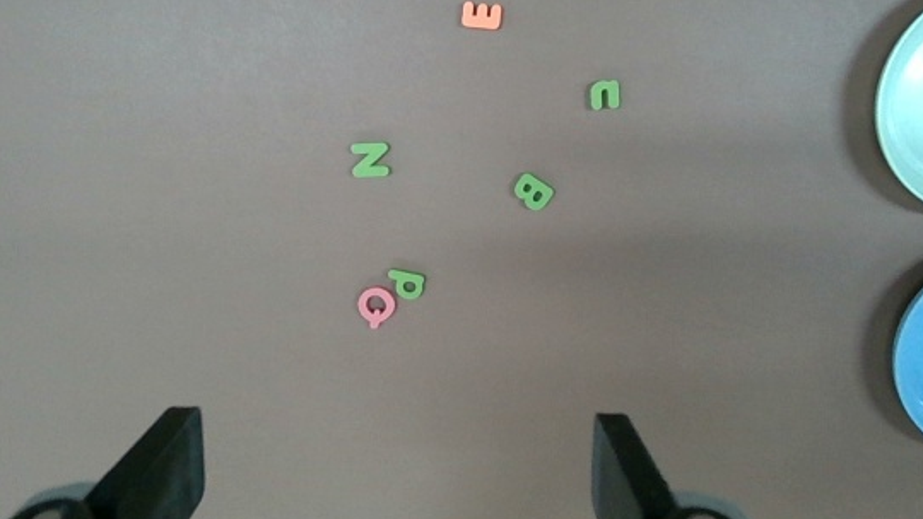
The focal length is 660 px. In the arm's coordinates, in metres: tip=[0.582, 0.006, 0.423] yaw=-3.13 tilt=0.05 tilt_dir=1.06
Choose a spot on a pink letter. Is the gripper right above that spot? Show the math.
Pink letter: at (376, 306)
Spot straight below the gripper: (442, 201)
Offset right in the image ≈ -0.062 m
Offset up in the image ≈ -0.094 m
Image right, in the arm's axes = (cos(yaw), sin(yaw)) = (cos(-3.13), sin(-3.13)) = (-1.000, -0.012)
Image up, in the arm's axes = (-sin(yaw), cos(yaw)) = (0.012, -1.000)
Move = offset right · image right + offset up · image up = -0.062 · (-1.000, -0.012) + (-0.094) · (0.012, -1.000) = (0.061, 0.095) m
Goal = tip + move = (0.582, 0.006) + (0.061, 0.095) = (0.643, 0.101) m
Length of the move = √(0.061² + 0.095²) = 0.113 m
Lined up (within 0.02 m)? 0.113 ≥ 0.02, so no
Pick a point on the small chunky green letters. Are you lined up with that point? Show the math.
Small chunky green letters: at (371, 159)
Spot straight below the gripper: (442, 201)
Offset right in the image ≈ -0.062 m
Offset up in the image ≈ 0.040 m
Image right, in the arm's axes = (cos(yaw), sin(yaw)) = (cos(-3.13), sin(-3.13)) = (-1.000, -0.012)
Image up, in the arm's axes = (-sin(yaw), cos(yaw)) = (0.012, -1.000)
Move = offset right · image right + offset up · image up = -0.062 · (-1.000, -0.012) + 0.040 · (0.012, -1.000) = (0.062, -0.039) m
Goal = tip + move = (0.582, 0.006) + (0.062, -0.039) = (0.644, -0.033) m
Length of the move = √(0.062² + (-0.039)²) = 0.073 m
Lined up (within 0.02 m)? 0.073 ≥ 0.02, so no
